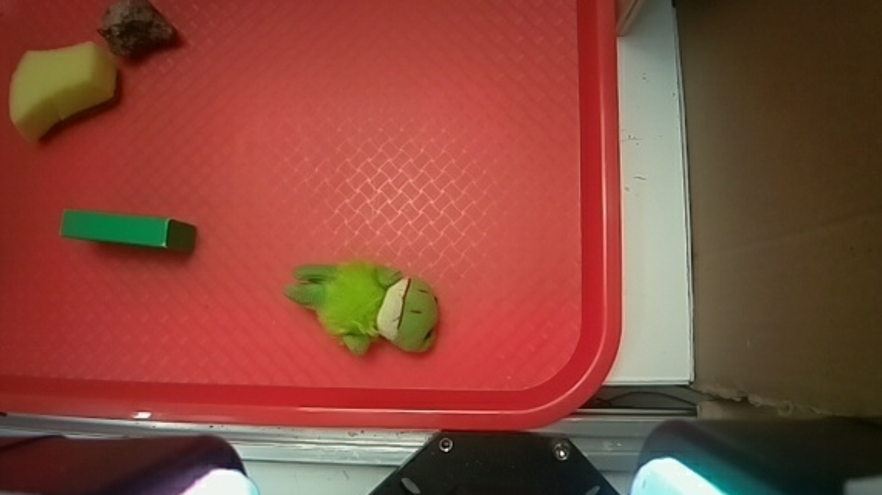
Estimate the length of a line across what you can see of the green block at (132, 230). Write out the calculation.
Actual size ≈ 6.9 cm
Opposite edges: (64, 221), (196, 239)
Size in the image = √((196 − 64)² + (239 − 221)²) = 133 px
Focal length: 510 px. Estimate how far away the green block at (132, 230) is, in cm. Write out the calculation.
Distance = focal length × actual size / size in the image = 510 × 6.9 / 133 = 26.5 cm
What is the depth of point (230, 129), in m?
0.293
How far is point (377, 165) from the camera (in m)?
0.290
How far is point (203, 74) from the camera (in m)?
0.295
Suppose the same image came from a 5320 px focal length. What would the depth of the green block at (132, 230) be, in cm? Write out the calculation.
Distance = focal length × actual size / size in the image = 5320 × 6.9 / 133 = 276.0 cm
